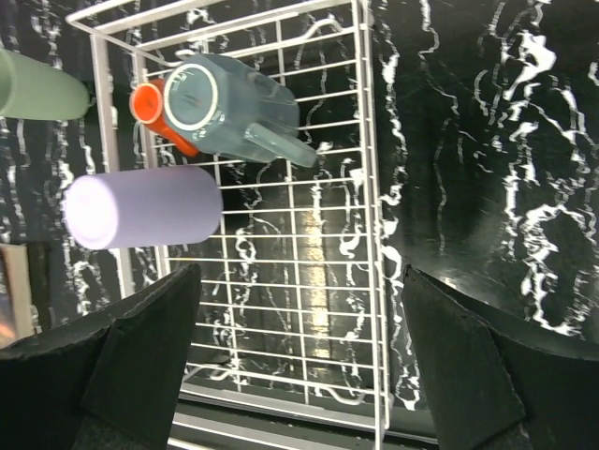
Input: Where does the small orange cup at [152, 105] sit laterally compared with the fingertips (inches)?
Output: left 5.6 inches
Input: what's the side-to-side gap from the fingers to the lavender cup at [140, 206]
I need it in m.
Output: left 0.132 meters
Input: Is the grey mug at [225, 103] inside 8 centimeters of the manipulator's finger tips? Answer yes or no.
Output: no
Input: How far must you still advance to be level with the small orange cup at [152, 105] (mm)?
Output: 234 millimeters
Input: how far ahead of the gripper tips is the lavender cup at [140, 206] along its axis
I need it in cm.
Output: 12.7 centimeters
